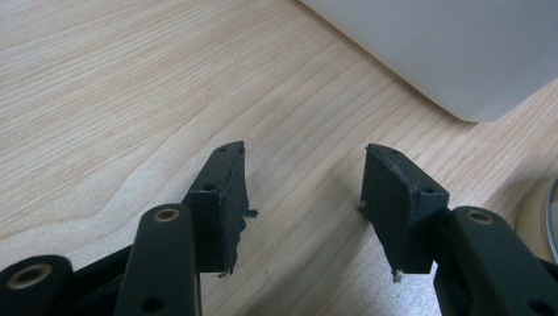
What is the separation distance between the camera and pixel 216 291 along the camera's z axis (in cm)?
9.4

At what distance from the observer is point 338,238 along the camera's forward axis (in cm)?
10.3

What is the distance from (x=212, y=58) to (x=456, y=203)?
12.4cm

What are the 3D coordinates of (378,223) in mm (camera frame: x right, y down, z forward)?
(31, 20, 89)

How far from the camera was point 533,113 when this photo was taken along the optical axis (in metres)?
0.130

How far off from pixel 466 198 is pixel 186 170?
0.110 meters

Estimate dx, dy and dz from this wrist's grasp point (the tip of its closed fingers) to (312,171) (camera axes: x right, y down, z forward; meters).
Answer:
(0.004, -0.002, 0.000)

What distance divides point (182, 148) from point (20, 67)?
91 mm

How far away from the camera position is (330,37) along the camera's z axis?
0.483ft

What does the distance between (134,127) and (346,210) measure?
9.3cm

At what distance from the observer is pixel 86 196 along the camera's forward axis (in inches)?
4.20

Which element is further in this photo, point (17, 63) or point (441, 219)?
point (17, 63)

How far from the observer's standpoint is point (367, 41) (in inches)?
5.21

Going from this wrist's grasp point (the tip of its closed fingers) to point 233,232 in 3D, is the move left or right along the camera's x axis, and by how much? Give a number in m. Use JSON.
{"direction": "left", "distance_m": 0.022}

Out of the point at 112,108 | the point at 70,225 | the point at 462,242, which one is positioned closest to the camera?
the point at 462,242

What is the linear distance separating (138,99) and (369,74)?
0.351 ft

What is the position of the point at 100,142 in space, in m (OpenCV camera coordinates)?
(-0.073, -0.006, 0.117)

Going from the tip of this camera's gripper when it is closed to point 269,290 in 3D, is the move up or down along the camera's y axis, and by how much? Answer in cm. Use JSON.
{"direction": "down", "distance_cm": 3.6}

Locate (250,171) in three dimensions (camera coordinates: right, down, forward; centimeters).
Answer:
(-1.1, 0.5, 11.3)

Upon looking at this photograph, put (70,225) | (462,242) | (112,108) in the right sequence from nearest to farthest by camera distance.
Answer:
(462,242) < (70,225) < (112,108)

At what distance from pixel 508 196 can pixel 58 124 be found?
0.612 ft

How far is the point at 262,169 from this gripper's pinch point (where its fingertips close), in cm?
1.6

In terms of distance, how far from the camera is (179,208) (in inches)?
2.75

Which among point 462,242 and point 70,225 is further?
point 70,225

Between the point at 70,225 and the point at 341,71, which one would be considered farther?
the point at 341,71

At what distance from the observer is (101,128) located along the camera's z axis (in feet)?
0.393

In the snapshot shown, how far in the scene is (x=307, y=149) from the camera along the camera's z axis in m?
0.118
